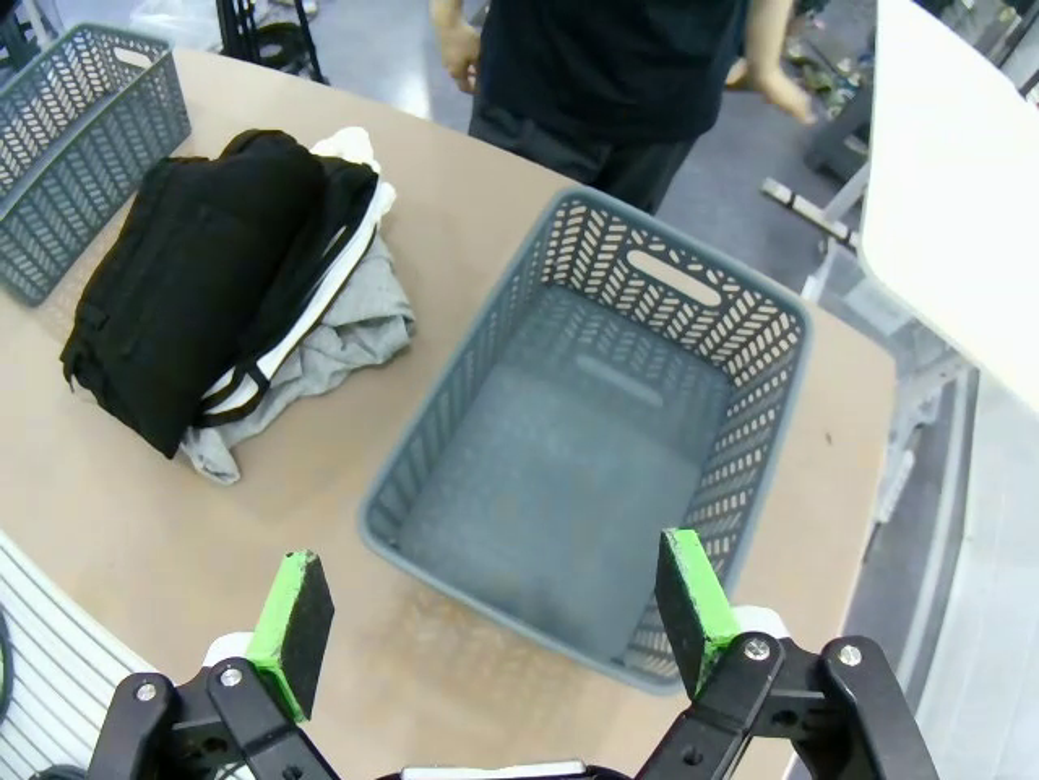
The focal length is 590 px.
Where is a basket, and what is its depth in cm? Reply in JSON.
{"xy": [611, 405], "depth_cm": 49.9}
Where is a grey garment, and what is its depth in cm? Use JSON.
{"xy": [366, 325], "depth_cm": 46.6}
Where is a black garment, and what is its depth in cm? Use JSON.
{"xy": [619, 72], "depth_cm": 60.3}
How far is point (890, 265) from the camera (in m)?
0.631
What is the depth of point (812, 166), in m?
1.933
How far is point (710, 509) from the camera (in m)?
0.425
